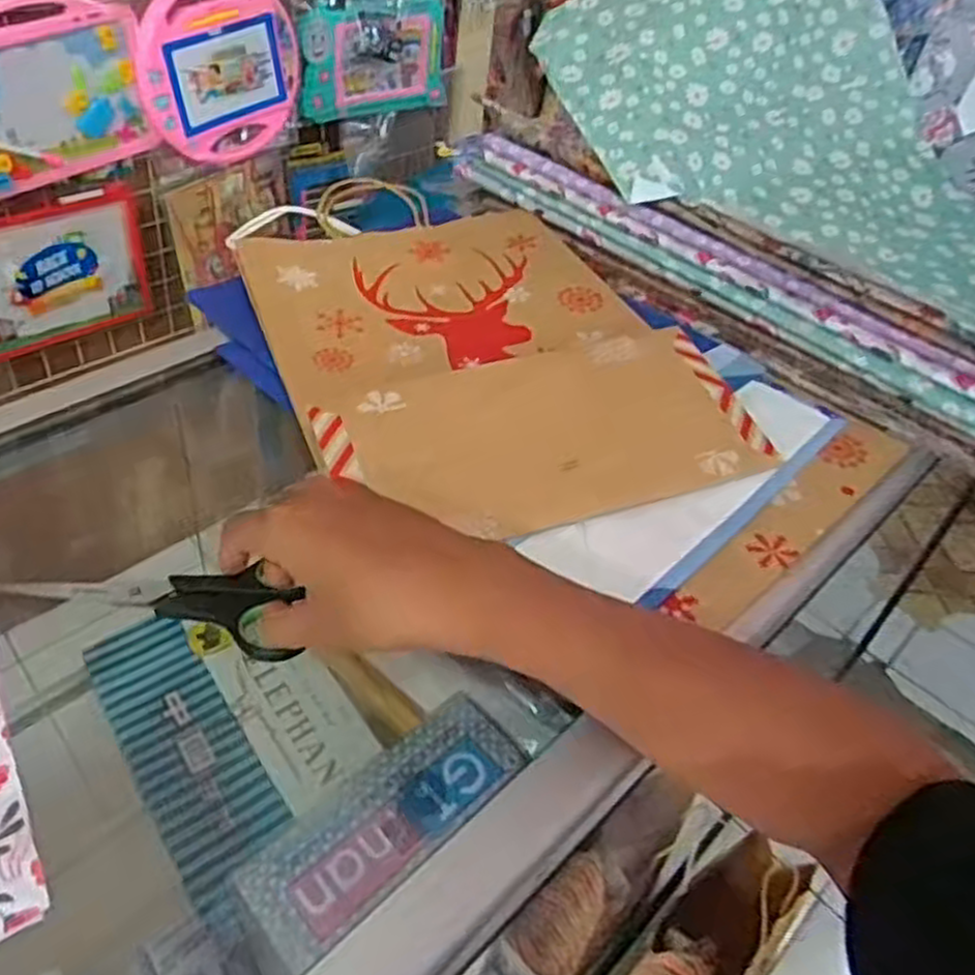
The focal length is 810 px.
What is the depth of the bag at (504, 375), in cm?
53.8
